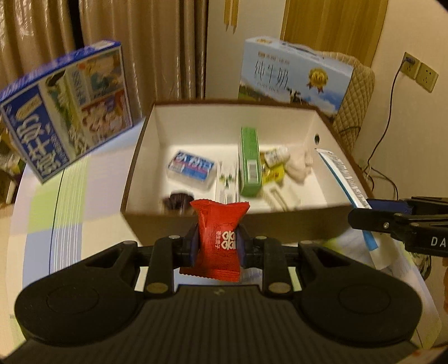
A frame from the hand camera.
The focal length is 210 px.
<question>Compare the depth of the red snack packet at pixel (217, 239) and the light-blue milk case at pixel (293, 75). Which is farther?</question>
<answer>light-blue milk case</answer>
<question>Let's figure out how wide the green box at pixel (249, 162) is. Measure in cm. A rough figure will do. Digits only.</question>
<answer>3</answer>
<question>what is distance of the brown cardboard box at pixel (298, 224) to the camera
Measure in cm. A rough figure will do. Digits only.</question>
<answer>25</answer>
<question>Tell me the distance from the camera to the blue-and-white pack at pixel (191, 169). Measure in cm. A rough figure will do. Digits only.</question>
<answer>37</answer>
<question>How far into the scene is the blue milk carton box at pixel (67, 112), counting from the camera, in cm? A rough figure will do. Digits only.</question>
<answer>32</answer>
